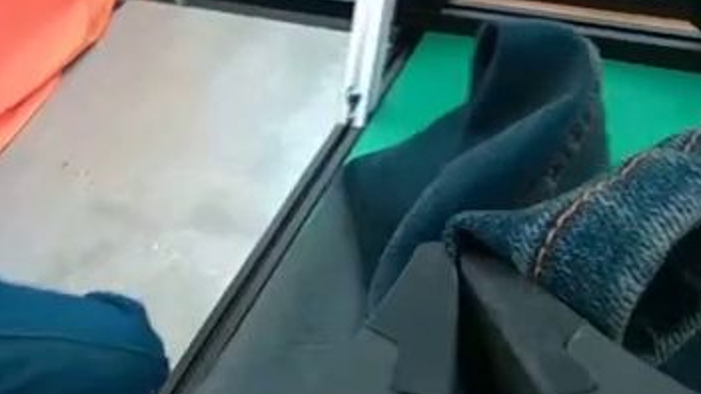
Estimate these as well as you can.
> Depth to the spot at 674,61, please. Use millimeters. No need to be exact.
419 mm
> What's the depth of the spot at 376,25 in this frame? Use millimeters. No need to be exact.
452 mm
> How far is the spot at 496,347 from me, looking through this camera? Use millimeters. No need to be exact.
75 mm
> dist the spot at 482,9 to the spot at 622,93? Use millimeters. No need to be exact.
129 mm
> Please report the distance between the lens and the spot at 622,93. Use millimeters. No need to be exact.
419 mm
> What's farther from the viewpoint: the spot at 482,9 or the spot at 582,341?
the spot at 482,9
> What's the camera's distance to the spot at 398,17? Use millimeters. No need to be exact.
507 mm
